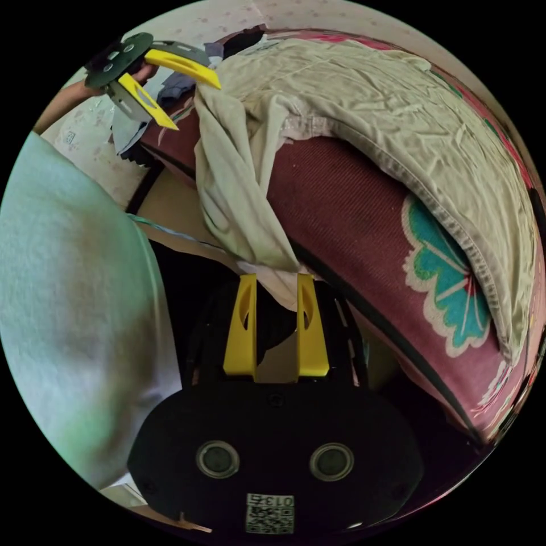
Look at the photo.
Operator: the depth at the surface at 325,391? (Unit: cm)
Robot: Close to 4.6 cm.
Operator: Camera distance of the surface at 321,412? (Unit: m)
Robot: The camera is 0.040 m from the surface at 321,412.
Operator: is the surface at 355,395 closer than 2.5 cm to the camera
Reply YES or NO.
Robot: NO
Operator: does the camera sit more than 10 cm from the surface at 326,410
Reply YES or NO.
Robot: NO
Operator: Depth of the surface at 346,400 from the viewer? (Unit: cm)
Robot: Roughly 4.2 cm from the viewpoint.
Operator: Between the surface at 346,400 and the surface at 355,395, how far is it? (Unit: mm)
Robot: About 4 mm apart.
